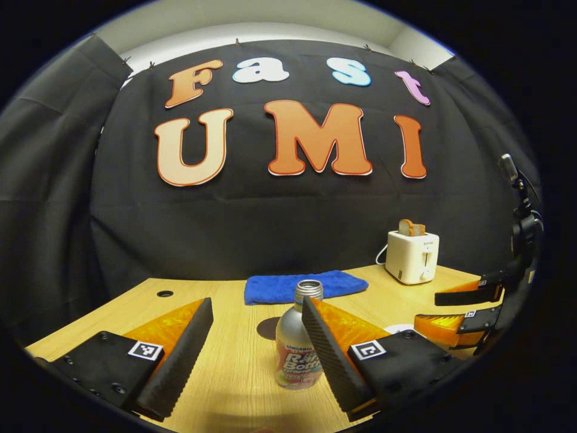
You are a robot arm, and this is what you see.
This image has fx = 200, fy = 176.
lens-to-point at (321, 305) distance: 134mm.
depth to the point at (294, 340): 147mm.
viewer distance to the point at (406, 296): 412mm.
closer to viewer the point at (212, 356) vs the point at (294, 122): The point at (212, 356).
the point at (130, 216) depth value: 503mm.
the point at (205, 320) camera distance: 112mm.
the point at (205, 320) distance from the point at (130, 216): 630mm.
